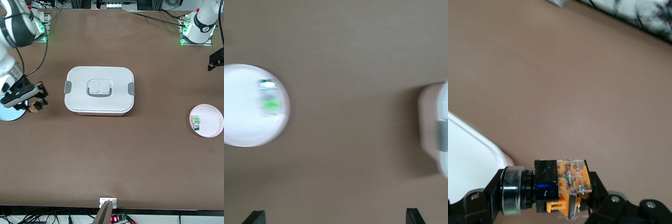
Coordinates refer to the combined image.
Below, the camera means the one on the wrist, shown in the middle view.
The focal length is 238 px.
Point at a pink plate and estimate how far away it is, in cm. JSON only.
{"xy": [232, 112], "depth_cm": 53.6}
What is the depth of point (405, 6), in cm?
57.5
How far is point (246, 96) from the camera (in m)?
0.536
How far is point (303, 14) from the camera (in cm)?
53.1
